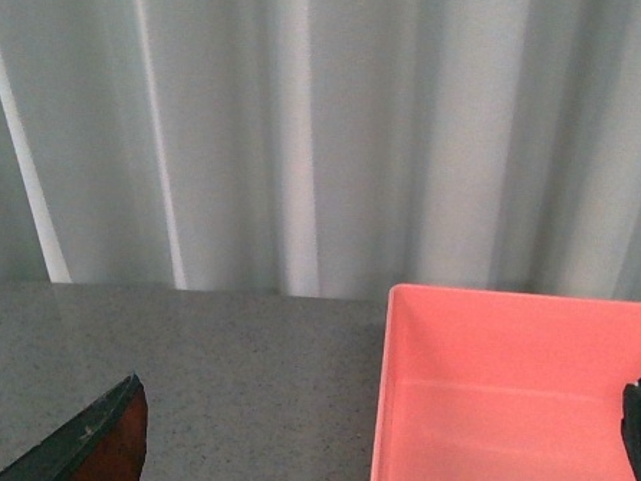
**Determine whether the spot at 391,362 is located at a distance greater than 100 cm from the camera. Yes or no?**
no

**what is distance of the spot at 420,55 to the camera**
56 cm

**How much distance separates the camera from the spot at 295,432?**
49 cm

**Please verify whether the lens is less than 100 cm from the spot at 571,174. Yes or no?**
yes

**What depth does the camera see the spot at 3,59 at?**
57 cm

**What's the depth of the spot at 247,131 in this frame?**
63 cm

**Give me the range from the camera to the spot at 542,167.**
61 cm

